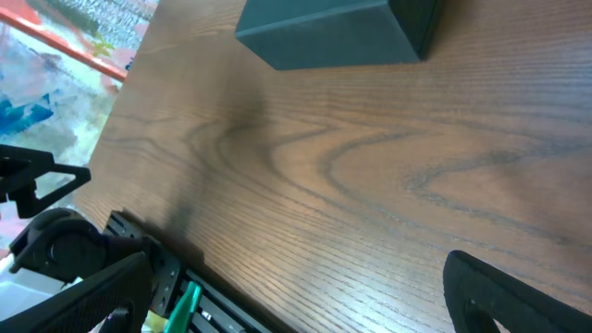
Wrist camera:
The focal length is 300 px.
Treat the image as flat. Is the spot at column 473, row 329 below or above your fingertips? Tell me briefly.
The spot at column 473, row 329 appears below the fingertips in the image.
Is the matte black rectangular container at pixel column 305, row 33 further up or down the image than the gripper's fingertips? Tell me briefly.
In the image, the matte black rectangular container at pixel column 305, row 33 appears further up.
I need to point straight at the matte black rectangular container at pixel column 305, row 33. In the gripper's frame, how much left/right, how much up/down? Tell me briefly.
You'd move 1.0 cm right and 6.6 cm up.
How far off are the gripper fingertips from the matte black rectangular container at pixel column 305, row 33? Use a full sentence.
Right now, the matte black rectangular container is 25.7 cm from the gripper tips.
